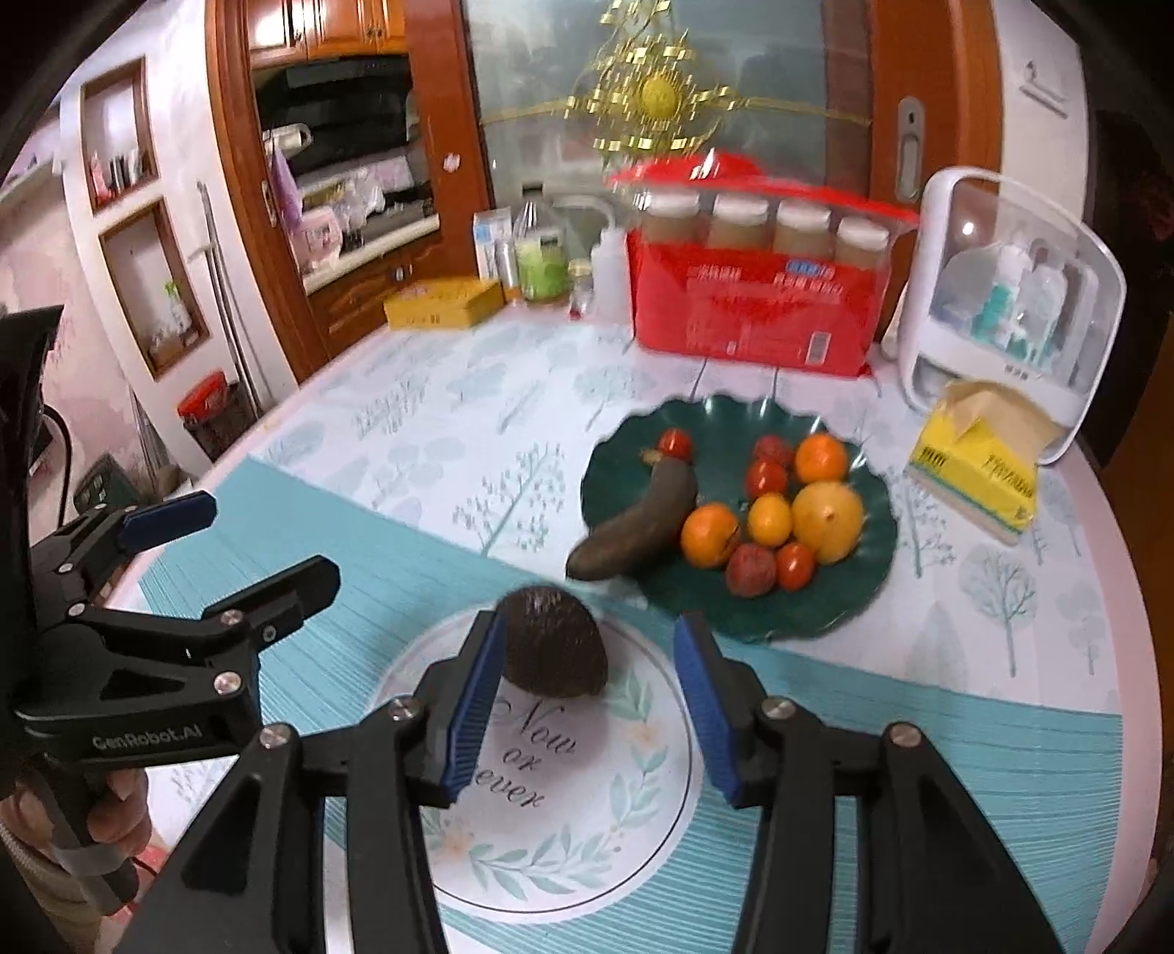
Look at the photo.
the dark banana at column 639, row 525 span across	3.6cm
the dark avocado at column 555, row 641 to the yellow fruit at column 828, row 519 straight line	18.6cm
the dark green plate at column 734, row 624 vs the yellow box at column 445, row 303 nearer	The dark green plate
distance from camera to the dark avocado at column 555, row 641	21.6cm
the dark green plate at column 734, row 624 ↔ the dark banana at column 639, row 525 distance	8.3cm
